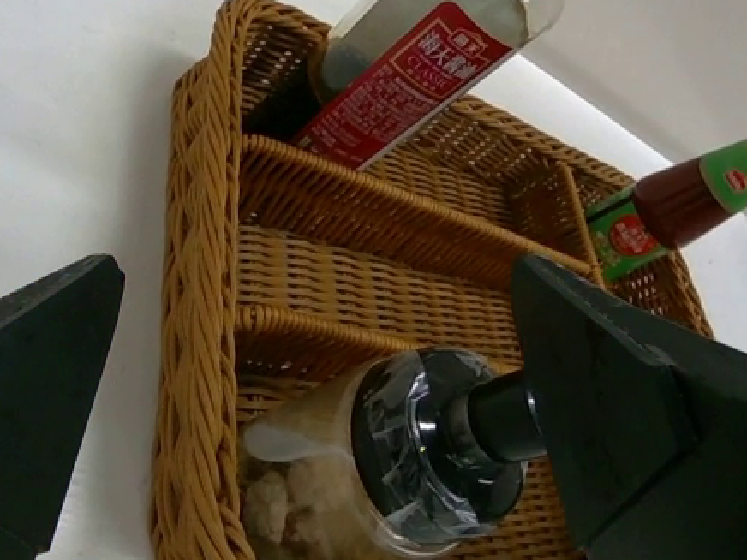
left or right the dark-lidded jar seen at (381, 459):
right
distance camera to the dark-lidded jar seen at (381, 459) (mm):
196
